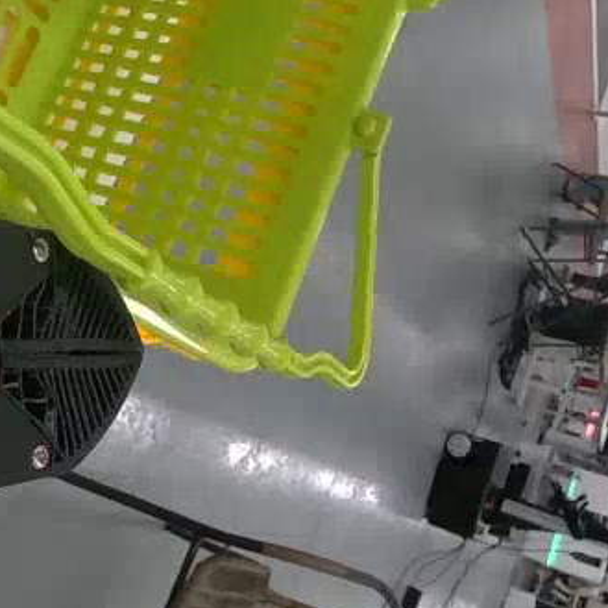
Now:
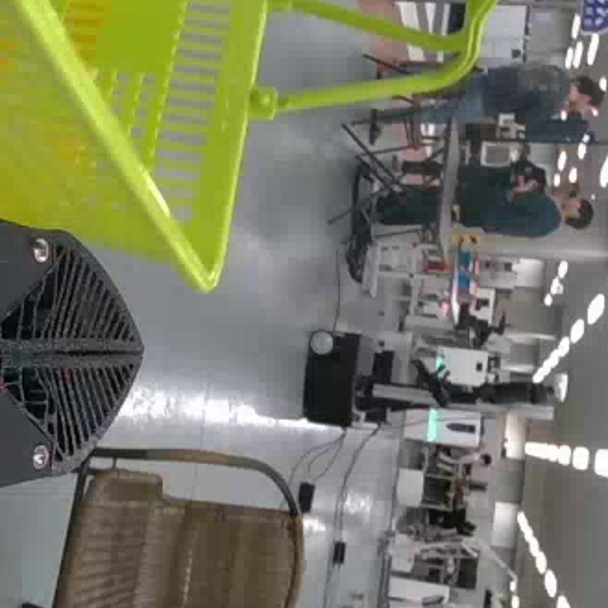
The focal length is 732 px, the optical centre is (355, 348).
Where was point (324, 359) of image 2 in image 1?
[458, 463]
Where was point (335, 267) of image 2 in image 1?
[486, 368]
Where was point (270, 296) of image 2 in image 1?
[416, 389]
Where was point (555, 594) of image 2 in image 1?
out of view
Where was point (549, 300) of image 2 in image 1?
out of view
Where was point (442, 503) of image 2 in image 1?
out of view
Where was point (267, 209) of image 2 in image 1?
[429, 301]
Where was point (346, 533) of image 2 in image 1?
out of view
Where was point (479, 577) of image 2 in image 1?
out of view
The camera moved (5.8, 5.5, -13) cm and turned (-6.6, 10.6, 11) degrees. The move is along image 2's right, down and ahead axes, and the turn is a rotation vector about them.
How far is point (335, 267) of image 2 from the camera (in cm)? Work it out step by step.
In image 1: (486, 368)
Lens distortion: small
With the camera's turn undone = (486, 368) rotated by (6.6, -10.6, -11) degrees = (344, 272)
Parallax in x = 344 - 335 = 9 px, too small to triangulate
Depth ≈ 504.9 cm
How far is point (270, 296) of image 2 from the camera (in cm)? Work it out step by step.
In image 1: (416, 389)
Lens distortion: small
With the camera's turn undone = (416, 389) rotated by (6.6, -10.6, -11) degrees = (279, 305)
Parallax in x = 279 - 270 = 9 px, too small to triangulate
Depth ≈ 372.7 cm
